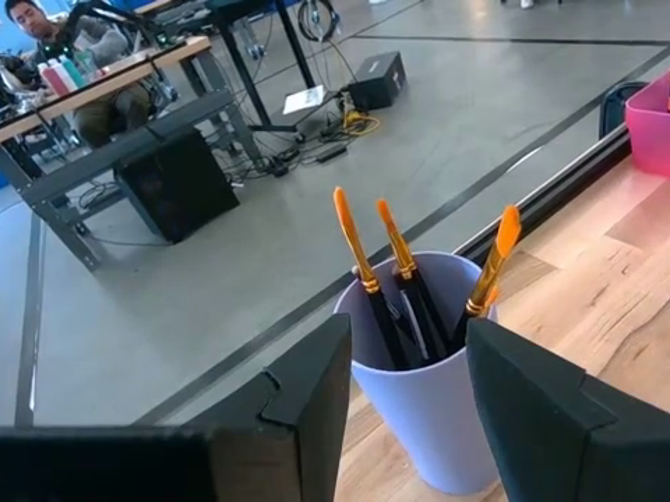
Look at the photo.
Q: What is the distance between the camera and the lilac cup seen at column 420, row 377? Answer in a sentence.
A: It's roughly 0.18 metres from the lens.
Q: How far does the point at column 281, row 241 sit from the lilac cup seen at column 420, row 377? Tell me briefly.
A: 2.04 metres
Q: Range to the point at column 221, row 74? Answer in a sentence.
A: It's roughly 2.61 metres from the lens.
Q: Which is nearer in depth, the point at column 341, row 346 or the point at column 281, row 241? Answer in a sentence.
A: The nearer one is the point at column 341, row 346.
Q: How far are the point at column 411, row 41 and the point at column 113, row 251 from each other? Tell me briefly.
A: Roughly 3.06 metres.
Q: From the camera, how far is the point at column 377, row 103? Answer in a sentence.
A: The depth is 3.09 metres.
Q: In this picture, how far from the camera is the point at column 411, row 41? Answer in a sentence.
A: It's roughly 4.06 metres from the lens.
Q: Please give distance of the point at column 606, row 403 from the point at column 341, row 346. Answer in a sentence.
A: It comes to 0.05 metres.
